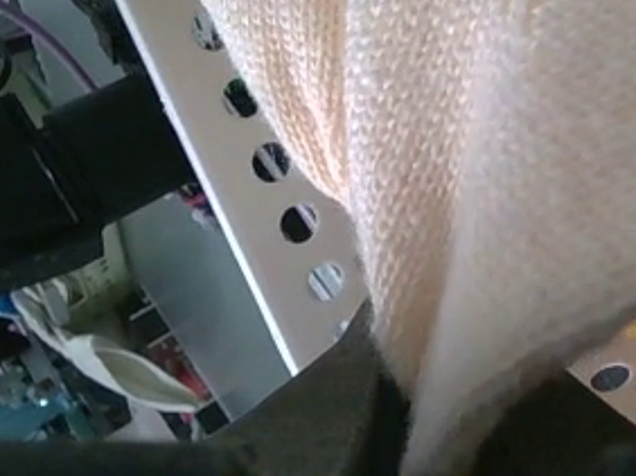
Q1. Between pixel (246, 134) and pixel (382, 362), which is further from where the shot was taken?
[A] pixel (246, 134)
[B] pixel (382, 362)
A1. [A]

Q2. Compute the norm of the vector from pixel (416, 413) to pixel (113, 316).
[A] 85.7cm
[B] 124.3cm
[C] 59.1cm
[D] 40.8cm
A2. [A]

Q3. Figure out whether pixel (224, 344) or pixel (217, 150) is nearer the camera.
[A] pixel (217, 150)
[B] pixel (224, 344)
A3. [A]

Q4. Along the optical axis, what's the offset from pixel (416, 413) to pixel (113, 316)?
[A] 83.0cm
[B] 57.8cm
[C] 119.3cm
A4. [A]

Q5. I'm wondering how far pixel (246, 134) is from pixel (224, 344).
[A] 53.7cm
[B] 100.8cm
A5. [A]

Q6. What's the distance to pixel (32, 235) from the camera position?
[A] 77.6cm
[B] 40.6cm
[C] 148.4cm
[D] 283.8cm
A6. [B]

